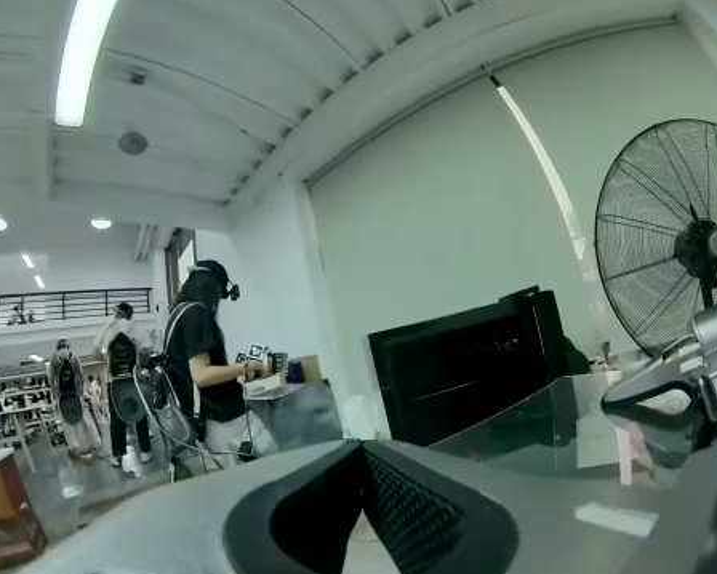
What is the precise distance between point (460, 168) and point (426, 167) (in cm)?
23.2

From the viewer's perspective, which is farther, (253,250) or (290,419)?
(253,250)

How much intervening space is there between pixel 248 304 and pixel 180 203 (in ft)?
4.25

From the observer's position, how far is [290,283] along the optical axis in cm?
204.4

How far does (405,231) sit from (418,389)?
131.8 centimetres

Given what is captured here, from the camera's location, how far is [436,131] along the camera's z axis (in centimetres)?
154.2

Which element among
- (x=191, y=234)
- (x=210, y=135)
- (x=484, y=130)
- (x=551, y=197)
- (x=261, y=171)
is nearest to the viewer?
(x=551, y=197)

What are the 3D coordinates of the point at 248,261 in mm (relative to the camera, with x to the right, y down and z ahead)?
(-1148, -291, 2443)

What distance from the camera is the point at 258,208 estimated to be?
7.770 feet

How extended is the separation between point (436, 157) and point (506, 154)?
453 millimetres

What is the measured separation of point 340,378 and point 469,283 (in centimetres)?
117.1

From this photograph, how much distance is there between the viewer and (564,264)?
1109 millimetres

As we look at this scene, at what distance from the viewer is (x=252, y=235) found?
2.42m

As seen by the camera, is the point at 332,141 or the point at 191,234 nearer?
the point at 332,141

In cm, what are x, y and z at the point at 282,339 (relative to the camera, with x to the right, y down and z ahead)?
(-69.1, 46.8, 209.7)

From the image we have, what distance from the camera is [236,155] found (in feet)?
6.56

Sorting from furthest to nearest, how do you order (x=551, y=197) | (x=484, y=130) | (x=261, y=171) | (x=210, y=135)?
(x=261, y=171) > (x=210, y=135) > (x=484, y=130) > (x=551, y=197)

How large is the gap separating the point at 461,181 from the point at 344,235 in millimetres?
946

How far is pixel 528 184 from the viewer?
4.006ft

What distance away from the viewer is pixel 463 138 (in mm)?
1438

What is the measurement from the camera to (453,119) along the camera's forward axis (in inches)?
57.91

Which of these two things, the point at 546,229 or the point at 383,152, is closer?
the point at 546,229

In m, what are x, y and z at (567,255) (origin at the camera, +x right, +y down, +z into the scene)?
(1.134, -0.212, 1.100)
